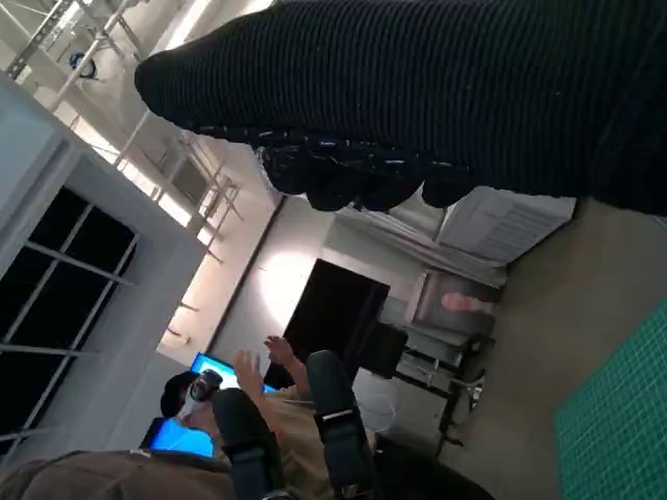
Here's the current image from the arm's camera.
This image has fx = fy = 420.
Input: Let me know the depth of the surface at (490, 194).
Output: 314 cm
